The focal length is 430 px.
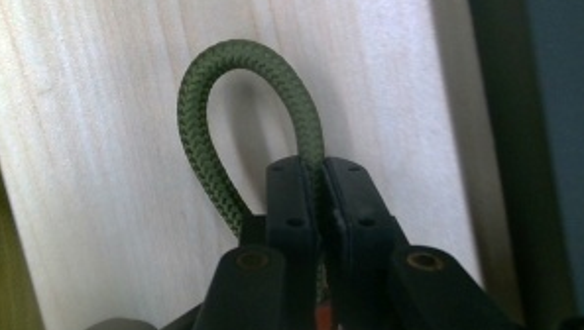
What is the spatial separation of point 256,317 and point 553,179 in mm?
94

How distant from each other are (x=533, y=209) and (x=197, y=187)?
9.2 centimetres

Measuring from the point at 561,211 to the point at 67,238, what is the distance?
0.14m

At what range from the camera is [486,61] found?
0.11m

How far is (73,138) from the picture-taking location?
0.392ft

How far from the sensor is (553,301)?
0.12 m

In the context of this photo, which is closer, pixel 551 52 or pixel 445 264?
pixel 445 264

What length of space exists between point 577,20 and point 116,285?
14.4cm

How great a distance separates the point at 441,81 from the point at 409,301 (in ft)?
0.23

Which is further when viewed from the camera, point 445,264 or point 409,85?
point 409,85

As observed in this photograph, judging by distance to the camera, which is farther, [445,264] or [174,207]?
[174,207]

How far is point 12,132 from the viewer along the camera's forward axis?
12.0 centimetres

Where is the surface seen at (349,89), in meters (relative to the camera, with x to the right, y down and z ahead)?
(0.015, -0.020, 0.115)

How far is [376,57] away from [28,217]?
0.11m

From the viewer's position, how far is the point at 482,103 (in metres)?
0.11

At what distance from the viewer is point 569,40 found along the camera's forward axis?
110 millimetres

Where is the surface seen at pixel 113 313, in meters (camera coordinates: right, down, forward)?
(-0.054, 0.045, 0.126)

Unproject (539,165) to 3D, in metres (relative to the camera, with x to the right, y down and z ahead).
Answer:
(0.065, 0.000, 0.114)

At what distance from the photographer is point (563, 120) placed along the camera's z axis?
0.11 m

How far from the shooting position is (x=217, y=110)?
119 mm

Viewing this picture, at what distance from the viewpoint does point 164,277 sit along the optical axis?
12.4 cm
